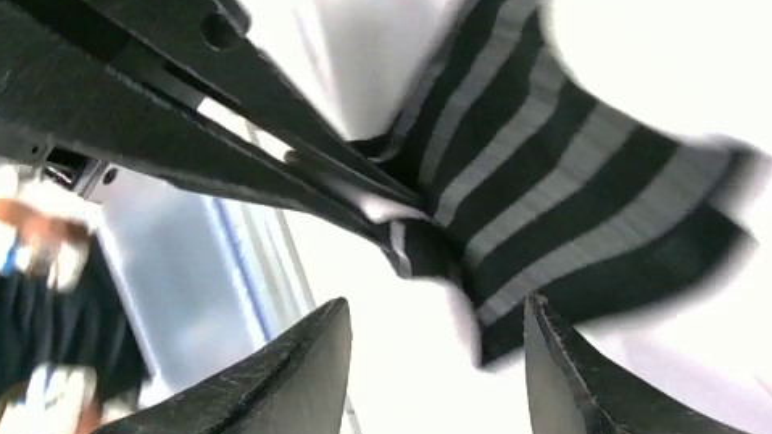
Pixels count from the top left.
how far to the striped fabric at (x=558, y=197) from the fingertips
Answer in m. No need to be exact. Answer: Right now, the striped fabric at (x=558, y=197) is 0.04 metres from the gripper tips.
